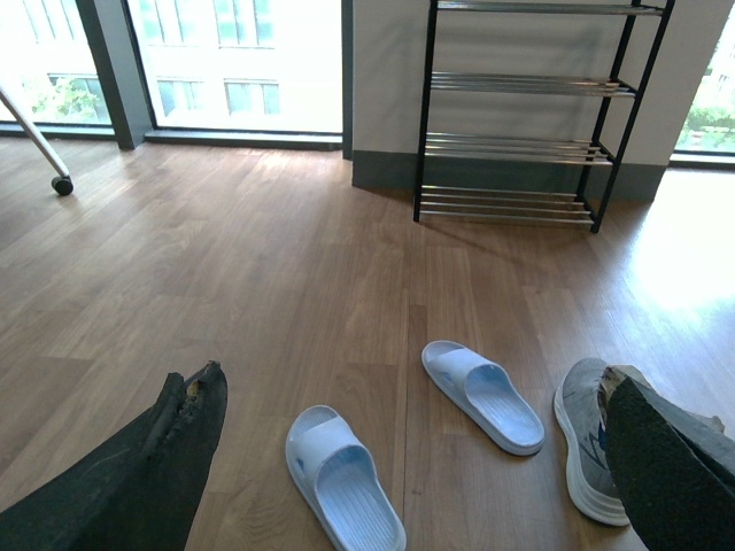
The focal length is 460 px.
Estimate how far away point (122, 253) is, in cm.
112.4
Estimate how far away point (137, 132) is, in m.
1.868
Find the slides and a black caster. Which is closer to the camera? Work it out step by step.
Slides: pixel (343, 483), depth: about 58.1 cm
Black caster: pixel (61, 183), depth: about 144.3 cm
Compare the depths: 58.1 < 144.3
Closer to the camera: slides
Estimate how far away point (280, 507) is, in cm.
59.4
